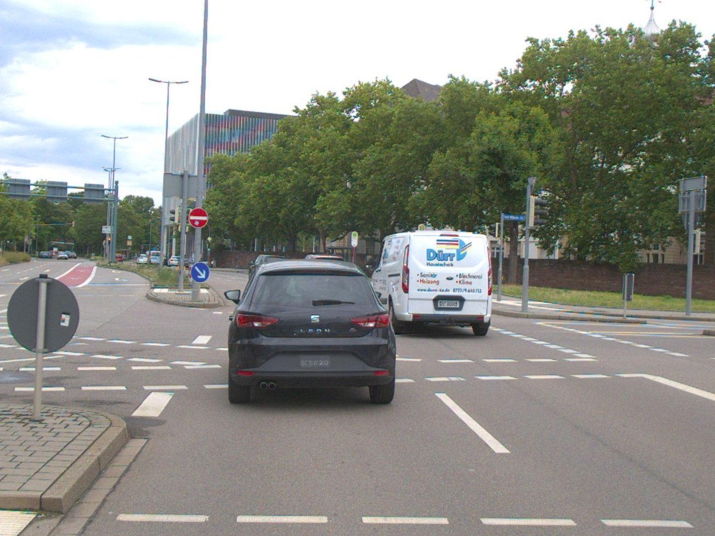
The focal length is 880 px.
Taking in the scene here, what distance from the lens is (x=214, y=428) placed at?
816cm

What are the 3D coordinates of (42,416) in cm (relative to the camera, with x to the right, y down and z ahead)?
(-262, 118, 727)

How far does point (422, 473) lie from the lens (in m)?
6.60

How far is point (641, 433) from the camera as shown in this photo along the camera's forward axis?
8187mm

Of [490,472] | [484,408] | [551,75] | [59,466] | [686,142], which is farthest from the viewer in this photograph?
[551,75]

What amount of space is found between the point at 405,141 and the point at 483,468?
2735 inches

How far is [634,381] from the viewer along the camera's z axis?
11.7 m

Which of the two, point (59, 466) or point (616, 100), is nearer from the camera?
point (59, 466)

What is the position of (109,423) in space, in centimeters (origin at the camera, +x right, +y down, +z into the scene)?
(-212, 126, 751)

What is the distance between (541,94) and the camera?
67.1 m

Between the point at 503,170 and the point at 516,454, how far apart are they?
44.0 metres

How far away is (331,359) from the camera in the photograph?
811cm

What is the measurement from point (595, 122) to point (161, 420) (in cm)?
5829

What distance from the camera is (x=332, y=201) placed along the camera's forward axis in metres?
79.1

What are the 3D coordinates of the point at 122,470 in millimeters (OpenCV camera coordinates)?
(-1734, 1425, 6488)

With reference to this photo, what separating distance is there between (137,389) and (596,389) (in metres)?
5.53

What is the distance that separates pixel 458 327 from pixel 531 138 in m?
39.3

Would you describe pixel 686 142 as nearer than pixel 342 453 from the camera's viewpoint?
No

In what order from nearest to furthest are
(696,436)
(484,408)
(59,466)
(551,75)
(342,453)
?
1. (59,466)
2. (342,453)
3. (696,436)
4. (484,408)
5. (551,75)

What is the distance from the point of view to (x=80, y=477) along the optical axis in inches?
229

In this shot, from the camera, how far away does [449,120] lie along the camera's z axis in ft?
243

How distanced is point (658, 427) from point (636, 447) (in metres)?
1.04

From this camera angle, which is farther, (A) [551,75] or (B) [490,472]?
(A) [551,75]
